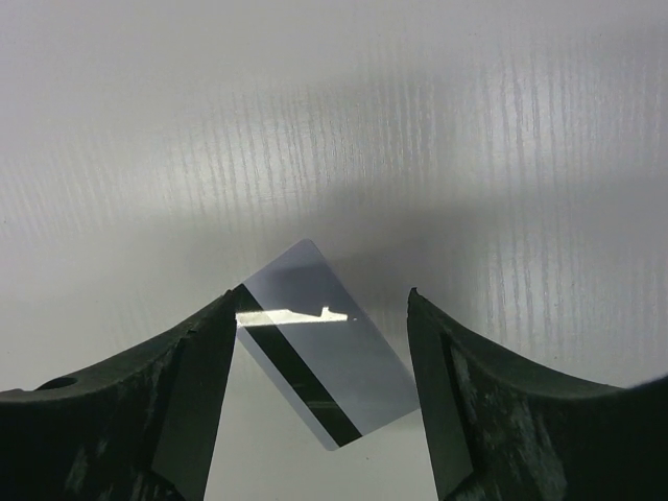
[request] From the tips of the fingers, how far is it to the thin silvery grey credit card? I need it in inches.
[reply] About 1.2 inches.
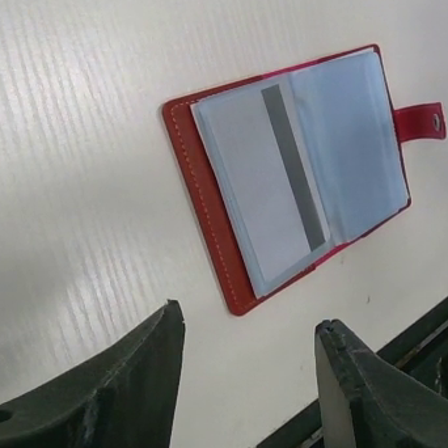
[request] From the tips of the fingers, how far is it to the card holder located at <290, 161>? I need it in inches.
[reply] About 5.2 inches.
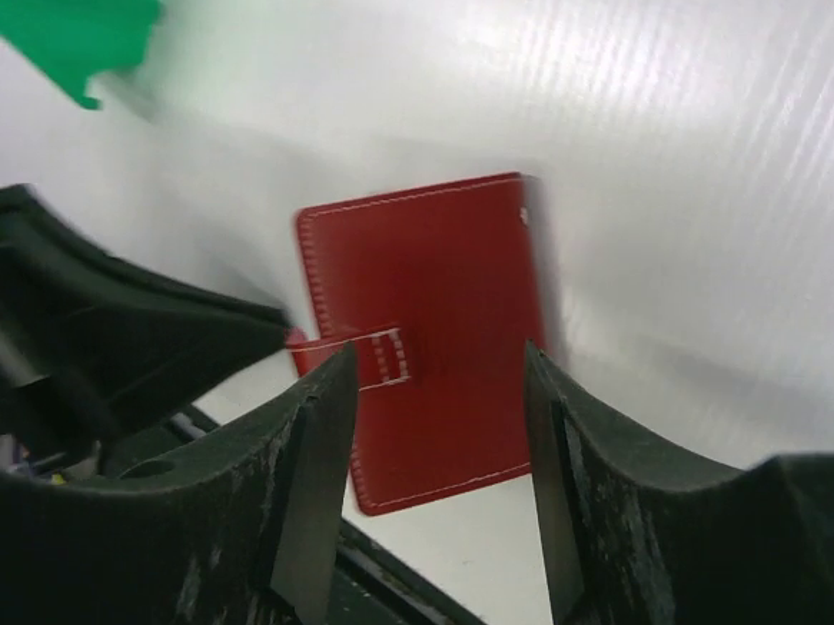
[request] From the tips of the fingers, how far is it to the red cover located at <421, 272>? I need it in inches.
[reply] About 2.0 inches.
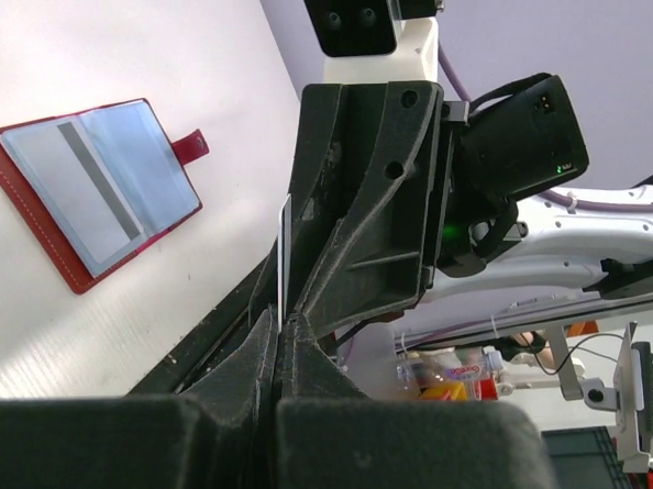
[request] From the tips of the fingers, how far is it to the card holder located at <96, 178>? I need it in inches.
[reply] About 8.3 inches.
